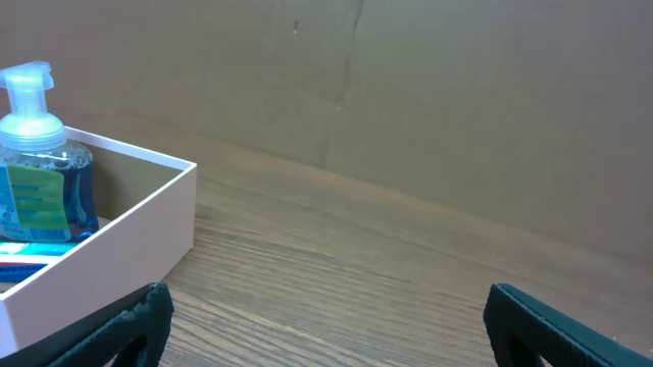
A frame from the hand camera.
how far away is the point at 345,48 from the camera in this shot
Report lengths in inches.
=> about 21.6 inches
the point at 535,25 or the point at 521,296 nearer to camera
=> the point at 521,296
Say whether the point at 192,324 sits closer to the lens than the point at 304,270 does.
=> yep
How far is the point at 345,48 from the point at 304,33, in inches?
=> about 2.9 inches
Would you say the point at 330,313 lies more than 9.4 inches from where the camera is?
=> yep
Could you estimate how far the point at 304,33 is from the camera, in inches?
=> about 21.7 inches
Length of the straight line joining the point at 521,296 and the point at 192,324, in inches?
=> about 11.0 inches
